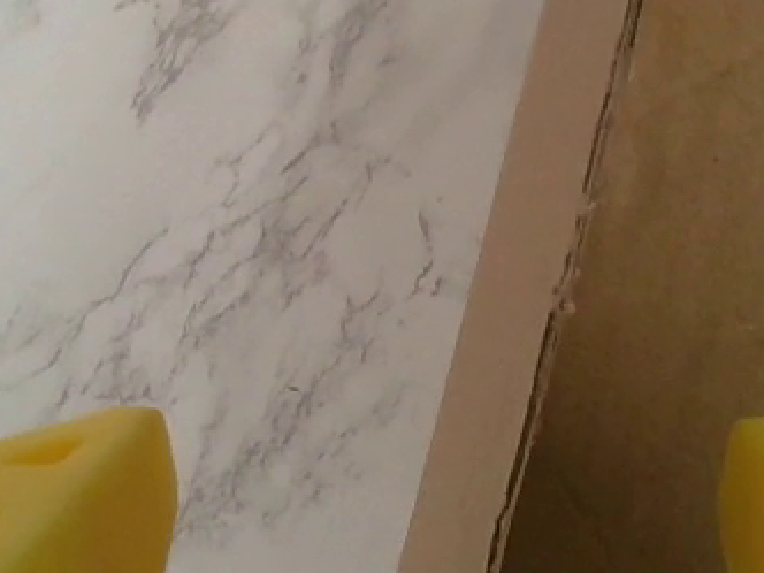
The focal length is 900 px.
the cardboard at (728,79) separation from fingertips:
7cm
